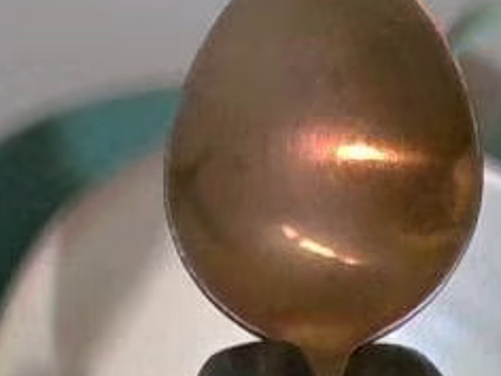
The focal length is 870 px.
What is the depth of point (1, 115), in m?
0.229
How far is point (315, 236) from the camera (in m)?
0.119
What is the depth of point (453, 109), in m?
0.122
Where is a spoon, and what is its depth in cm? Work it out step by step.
Pixel: (325, 175)
Opposite edges: (168, 211), (426, 303)
Span in pixels = √((426 - 168)² + (303 - 211)²) = 274 px
Real span ≈ 3.9 cm
Depth = focal length × real span / span in pixels = 870 × 3.9 / 274 = 12.4 cm
